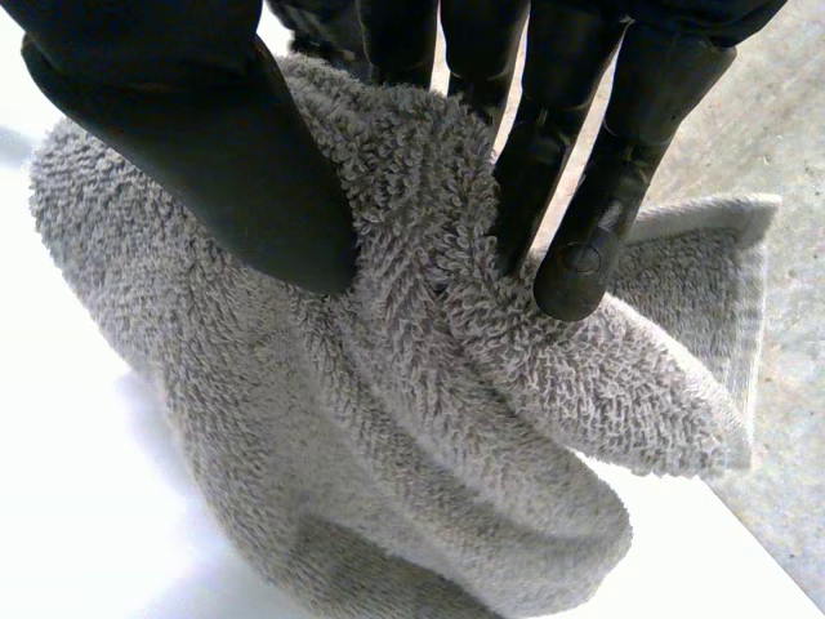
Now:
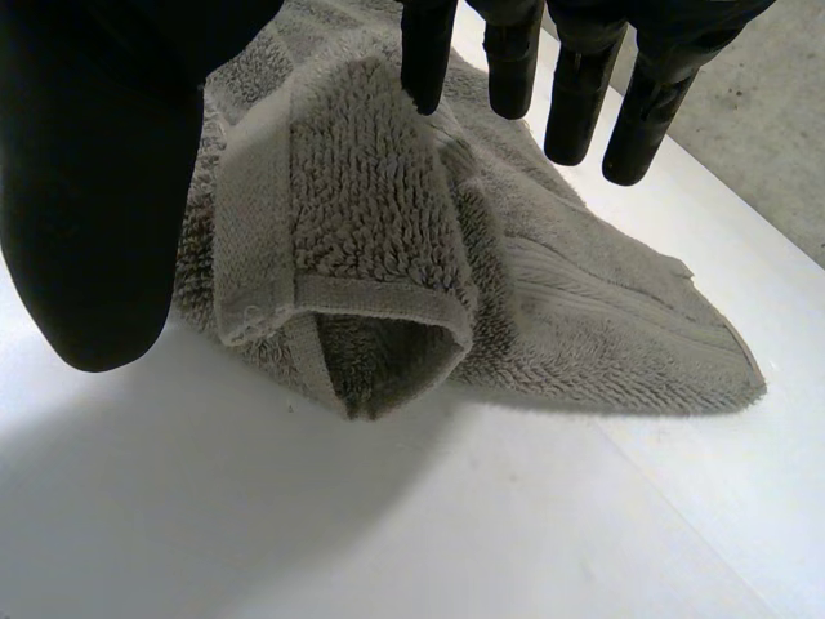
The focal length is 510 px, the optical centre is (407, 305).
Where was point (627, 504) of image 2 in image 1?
out of view
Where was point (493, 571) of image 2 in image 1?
out of view
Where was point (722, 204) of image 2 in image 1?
[691, 503]
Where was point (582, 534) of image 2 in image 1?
out of view
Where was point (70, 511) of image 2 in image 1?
out of view
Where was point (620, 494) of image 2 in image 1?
out of view
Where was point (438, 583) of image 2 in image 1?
out of view
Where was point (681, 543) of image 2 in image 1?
out of view
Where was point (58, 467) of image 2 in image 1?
out of view
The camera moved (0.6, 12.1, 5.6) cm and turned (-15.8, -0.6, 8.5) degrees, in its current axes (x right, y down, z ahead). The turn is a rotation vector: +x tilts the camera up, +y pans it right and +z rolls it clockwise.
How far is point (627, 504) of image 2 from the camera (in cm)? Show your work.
In image 1: out of view, so can't triangulate
Estimated depth ≈ 17.6 cm
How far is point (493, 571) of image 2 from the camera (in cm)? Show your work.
In image 1: out of view, so can't triangulate
Estimated depth ≈ 13.7 cm
